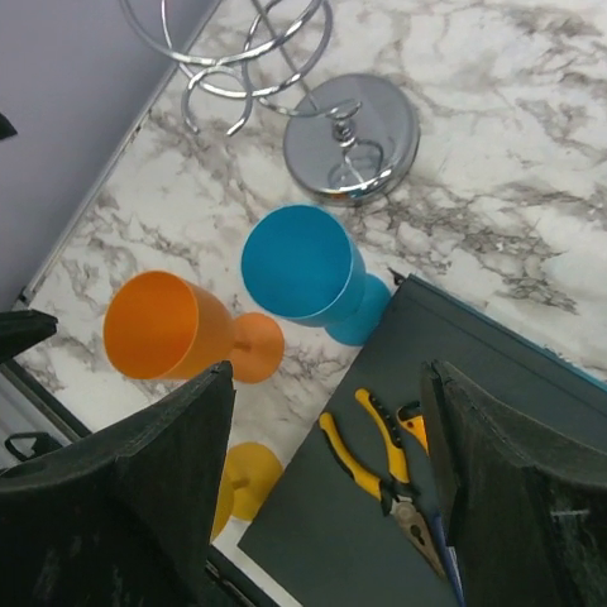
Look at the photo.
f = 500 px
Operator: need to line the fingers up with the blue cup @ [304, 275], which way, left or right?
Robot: I'm going with left.
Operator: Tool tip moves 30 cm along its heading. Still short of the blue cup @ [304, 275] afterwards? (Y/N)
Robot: N
